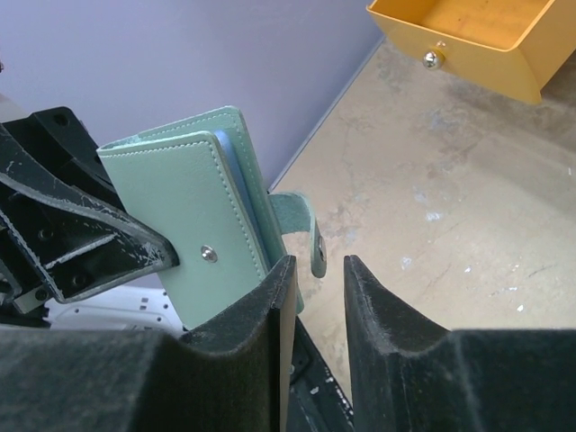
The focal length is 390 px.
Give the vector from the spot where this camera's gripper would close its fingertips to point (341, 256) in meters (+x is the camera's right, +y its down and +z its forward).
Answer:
(0.069, 0.043, 0.436)

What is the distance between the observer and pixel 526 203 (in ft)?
1.349

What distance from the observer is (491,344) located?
0.032m

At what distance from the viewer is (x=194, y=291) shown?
7.80 inches

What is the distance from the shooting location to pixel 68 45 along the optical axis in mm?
575

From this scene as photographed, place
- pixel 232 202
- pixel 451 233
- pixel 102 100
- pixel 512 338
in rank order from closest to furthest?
pixel 512 338 < pixel 232 202 < pixel 451 233 < pixel 102 100

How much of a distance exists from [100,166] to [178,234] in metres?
0.078

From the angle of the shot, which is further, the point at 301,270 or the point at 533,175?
the point at 301,270

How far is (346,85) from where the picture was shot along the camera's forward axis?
2.418 feet

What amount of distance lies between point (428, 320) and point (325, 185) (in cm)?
59.1

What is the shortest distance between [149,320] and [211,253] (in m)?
0.393

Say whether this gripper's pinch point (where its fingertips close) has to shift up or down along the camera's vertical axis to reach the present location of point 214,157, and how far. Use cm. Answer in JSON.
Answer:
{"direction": "up", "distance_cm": 4.0}

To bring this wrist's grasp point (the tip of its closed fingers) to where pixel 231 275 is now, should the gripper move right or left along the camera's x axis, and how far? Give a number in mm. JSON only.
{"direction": "left", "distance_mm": 37}

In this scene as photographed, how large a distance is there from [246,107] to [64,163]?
535 millimetres

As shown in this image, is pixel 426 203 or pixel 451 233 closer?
pixel 451 233

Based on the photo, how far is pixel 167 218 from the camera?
181 millimetres

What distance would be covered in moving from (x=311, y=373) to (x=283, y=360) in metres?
0.486

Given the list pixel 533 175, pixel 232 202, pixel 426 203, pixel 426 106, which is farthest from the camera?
pixel 426 106

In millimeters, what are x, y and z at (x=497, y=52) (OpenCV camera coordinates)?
(173, -136, 309)

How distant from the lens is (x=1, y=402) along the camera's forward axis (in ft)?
0.109

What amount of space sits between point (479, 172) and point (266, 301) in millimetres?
450

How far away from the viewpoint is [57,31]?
1.843 ft

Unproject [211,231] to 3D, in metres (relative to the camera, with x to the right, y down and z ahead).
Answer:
(-0.033, 0.007, 0.172)

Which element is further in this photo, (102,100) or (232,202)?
(102,100)

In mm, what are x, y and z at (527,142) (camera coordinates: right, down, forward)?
(282, -86, 434)

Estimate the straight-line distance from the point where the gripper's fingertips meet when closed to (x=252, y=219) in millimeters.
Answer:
35

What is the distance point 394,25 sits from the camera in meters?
0.432
